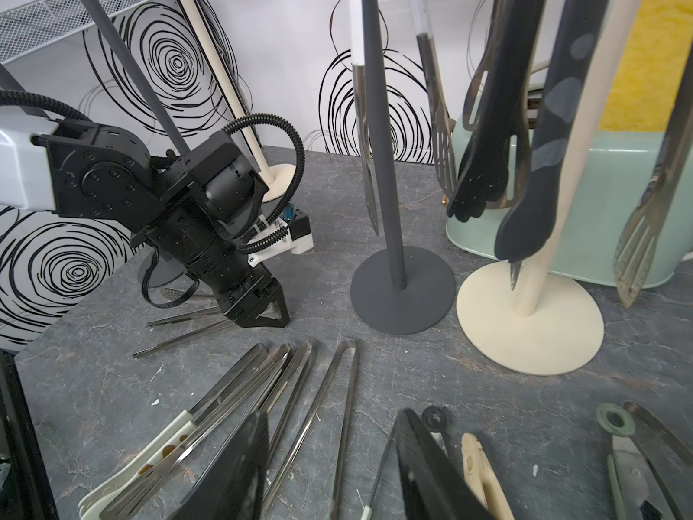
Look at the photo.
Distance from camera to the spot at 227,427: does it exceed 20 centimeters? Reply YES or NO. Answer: YES.
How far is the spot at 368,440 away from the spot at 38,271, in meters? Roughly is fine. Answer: I'd say 0.72 meters.
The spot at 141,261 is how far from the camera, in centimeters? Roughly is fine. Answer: Its depth is about 61 centimeters.
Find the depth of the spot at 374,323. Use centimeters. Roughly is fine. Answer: Its depth is about 38 centimeters.
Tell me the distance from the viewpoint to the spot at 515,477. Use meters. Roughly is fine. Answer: Somewhere near 0.26 meters.
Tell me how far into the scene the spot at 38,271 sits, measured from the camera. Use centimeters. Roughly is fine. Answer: 56 centimeters.
